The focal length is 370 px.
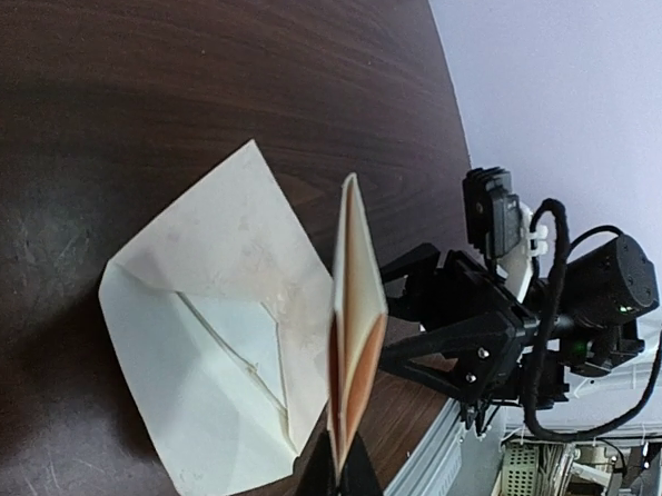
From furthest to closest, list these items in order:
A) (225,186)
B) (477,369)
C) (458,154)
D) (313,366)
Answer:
1. (458,154)
2. (313,366)
3. (477,369)
4. (225,186)

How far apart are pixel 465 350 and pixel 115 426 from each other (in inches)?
7.79

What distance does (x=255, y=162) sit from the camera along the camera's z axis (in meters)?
0.215

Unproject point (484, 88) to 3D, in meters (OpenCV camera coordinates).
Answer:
(0.303, -0.318, 0.656)

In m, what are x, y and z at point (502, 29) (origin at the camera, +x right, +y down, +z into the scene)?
(0.342, -0.440, 0.611)

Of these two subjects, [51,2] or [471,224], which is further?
[471,224]

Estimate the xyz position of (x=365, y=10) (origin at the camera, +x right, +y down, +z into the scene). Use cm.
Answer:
(3.9, -27.4, 37.3)

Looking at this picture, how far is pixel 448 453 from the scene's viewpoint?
0.415 meters

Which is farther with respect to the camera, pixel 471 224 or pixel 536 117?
pixel 536 117

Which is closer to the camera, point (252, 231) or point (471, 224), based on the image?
point (252, 231)

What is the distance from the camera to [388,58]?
40.3 centimetres

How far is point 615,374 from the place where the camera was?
0.382 meters

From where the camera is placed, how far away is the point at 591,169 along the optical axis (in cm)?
56.8

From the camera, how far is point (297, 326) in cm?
22.9

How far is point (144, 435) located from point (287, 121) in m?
0.205

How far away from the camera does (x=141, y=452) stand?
0.135 metres

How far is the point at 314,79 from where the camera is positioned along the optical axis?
0.898ft

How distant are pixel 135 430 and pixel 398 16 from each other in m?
0.553

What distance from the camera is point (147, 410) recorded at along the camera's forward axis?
141 millimetres

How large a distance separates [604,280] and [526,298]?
6.1cm

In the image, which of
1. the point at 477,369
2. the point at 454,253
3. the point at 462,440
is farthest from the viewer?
the point at 462,440

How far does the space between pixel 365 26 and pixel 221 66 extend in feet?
0.780

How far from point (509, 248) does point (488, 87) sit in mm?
568
